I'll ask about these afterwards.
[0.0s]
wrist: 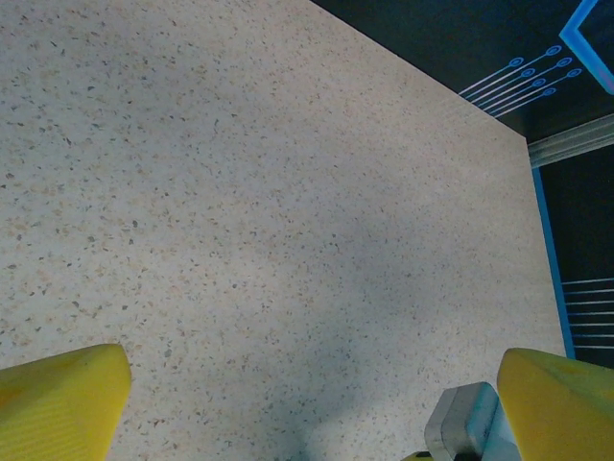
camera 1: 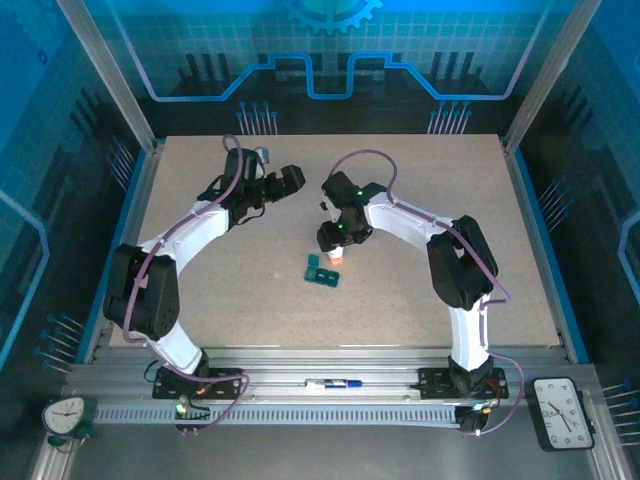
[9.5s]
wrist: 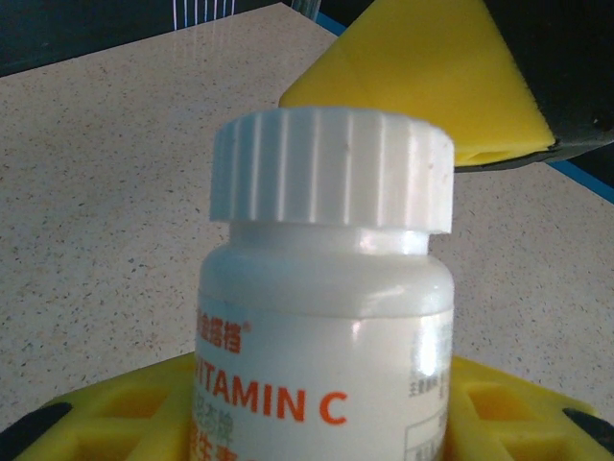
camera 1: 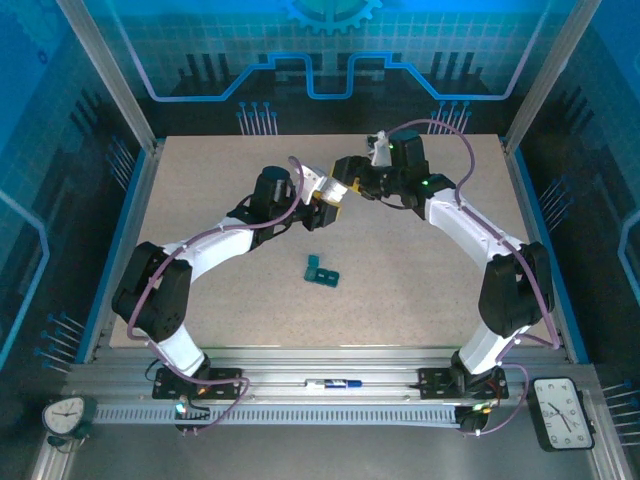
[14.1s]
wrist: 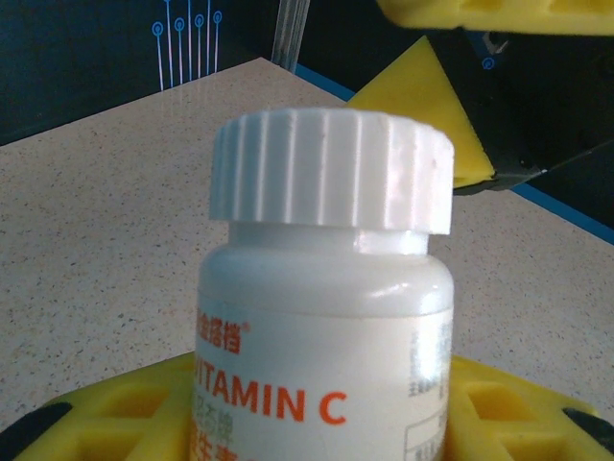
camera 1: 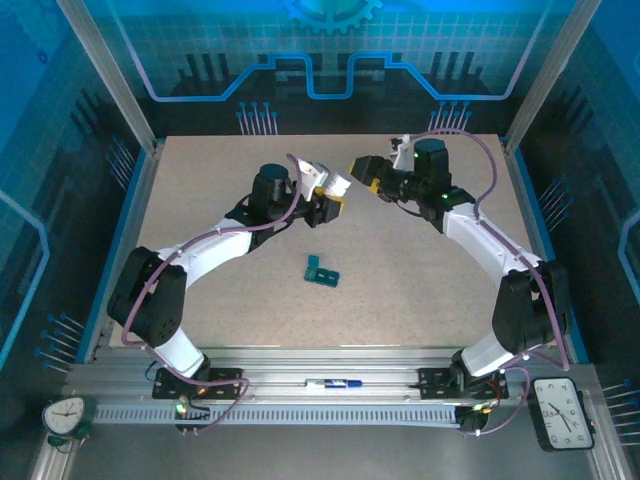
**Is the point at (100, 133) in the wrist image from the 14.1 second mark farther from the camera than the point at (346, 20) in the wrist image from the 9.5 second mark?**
no

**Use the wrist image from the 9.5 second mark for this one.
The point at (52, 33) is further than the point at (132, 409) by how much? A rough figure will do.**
315 mm

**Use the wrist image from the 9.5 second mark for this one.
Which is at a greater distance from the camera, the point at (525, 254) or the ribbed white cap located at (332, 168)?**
the point at (525, 254)

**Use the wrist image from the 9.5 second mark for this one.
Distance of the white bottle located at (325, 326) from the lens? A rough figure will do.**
44 mm

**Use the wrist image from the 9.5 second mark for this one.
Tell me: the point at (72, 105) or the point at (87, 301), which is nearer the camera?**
the point at (87, 301)

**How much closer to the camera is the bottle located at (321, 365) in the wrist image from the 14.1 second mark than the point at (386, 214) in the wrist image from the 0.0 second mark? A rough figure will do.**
350 mm

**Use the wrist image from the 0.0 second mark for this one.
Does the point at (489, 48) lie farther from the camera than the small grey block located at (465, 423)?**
yes

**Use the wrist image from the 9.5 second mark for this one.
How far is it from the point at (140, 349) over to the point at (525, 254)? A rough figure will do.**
387 mm

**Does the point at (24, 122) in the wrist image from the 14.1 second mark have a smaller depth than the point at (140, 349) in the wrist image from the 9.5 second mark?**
no

